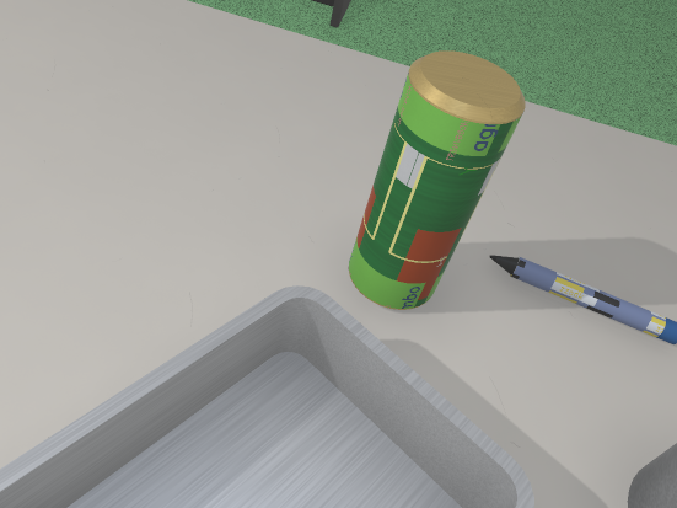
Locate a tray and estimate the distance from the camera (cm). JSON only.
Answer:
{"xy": [262, 449], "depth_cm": 25.4}

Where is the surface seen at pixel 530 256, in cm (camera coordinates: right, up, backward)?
(12.8, -0.2, -38.1)

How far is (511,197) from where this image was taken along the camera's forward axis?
42.2 cm

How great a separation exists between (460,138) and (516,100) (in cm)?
3.0

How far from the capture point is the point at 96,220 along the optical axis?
0.329 meters

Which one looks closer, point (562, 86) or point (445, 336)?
point (445, 336)

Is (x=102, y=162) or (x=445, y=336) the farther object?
(x=102, y=162)

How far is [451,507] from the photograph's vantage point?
0.253m

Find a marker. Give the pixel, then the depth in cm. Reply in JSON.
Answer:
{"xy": [592, 299], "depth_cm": 34.9}

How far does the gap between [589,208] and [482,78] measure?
0.226m

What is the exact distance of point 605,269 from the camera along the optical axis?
387mm

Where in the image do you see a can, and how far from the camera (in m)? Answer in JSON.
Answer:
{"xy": [433, 175], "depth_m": 0.254}

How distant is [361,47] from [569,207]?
197.6 centimetres

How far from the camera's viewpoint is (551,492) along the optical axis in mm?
270

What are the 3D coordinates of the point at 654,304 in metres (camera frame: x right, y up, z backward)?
(0.207, -0.033, -0.373)

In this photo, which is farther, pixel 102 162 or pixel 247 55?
pixel 247 55

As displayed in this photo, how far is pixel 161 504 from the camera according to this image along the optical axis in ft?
0.759

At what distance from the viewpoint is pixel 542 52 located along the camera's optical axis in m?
2.561

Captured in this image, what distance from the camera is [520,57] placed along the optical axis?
2479mm

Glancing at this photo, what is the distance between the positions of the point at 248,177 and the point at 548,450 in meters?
0.239
